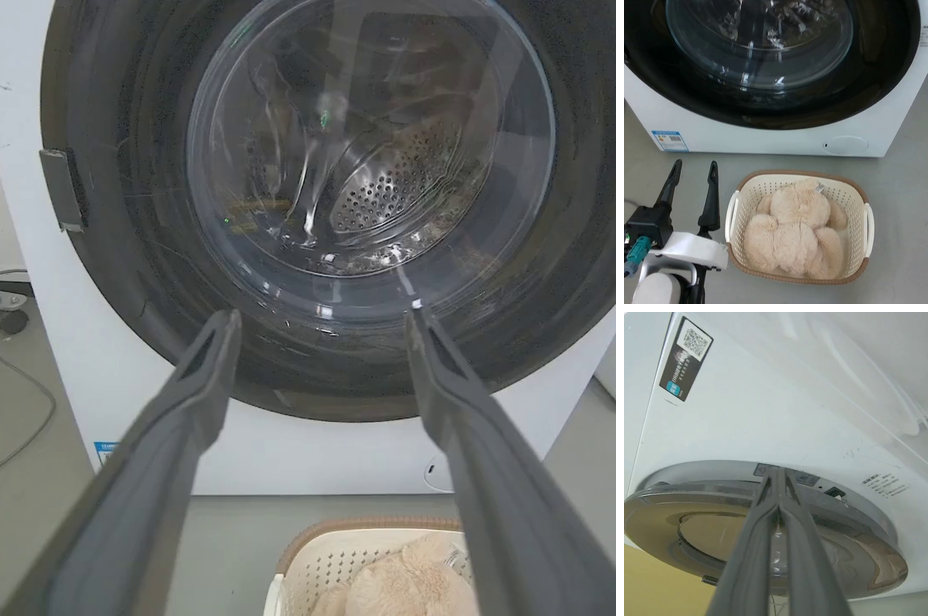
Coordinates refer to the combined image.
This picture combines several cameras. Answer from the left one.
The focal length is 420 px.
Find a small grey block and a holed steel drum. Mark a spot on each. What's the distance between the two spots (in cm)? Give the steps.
Small grey block: pixel (63, 189), depth ≈ 30.8 cm
Holed steel drum: pixel (386, 184), depth ≈ 41.4 cm
Gap in the image plane ≈ 25.6 cm
Depth gap = 41.4 - 30.8 = 10.6 cm
Distance = √(gap in the image plane² + depth gap²) = √(25.6² + 10.6²) = 27.7 cm
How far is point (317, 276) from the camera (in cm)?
44.6
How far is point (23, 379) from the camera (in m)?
0.785
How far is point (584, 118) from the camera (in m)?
0.322
